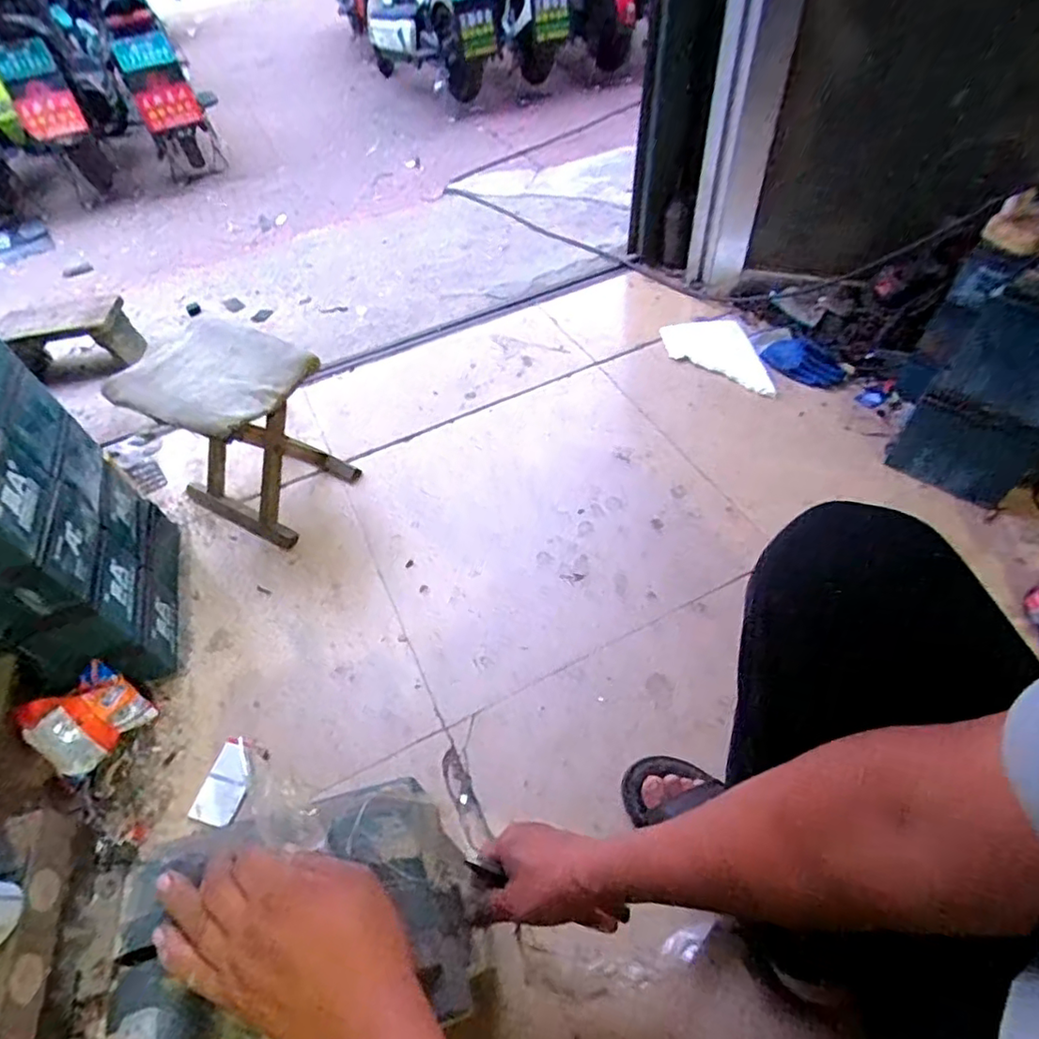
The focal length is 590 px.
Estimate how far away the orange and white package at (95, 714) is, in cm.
82.2
